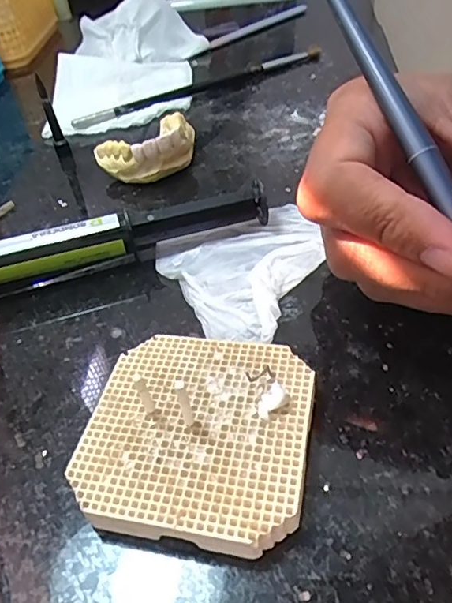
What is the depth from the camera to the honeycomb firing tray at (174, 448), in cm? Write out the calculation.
Opposite edges: (64, 473), (306, 473)
Actual span across the line of sight ≈ 7.3 cm
Span in the image = 306 - 64 = 242 px
Focal length ≈ 530 px
Depth = focal length × actual span / span in the image = 530 × 7.3 / 242 = 16.0 cm
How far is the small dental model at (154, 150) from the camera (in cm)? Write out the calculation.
Opposite edges: (101, 168), (194, 128)
Actual span across the line of sight ≈ 5.4 cm
Span in the image = √((194 - 101)² + (168 - 128)²) = 101 px
Depth = focal length × actual span / span in the image = 530 × 5.4 / 101 = 28.3 cm
